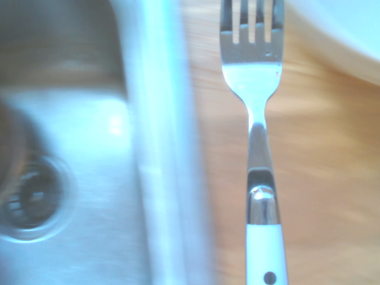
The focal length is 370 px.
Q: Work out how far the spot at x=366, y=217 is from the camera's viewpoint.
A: From the viewpoint of this photo, the spot at x=366, y=217 is 0.272 meters away.
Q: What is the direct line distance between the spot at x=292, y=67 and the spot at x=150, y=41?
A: distance from the spot at x=292, y=67 to the spot at x=150, y=41 is roughly 0.116 meters
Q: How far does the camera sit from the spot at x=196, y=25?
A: The spot at x=196, y=25 lies at roughly 0.302 meters from the camera.
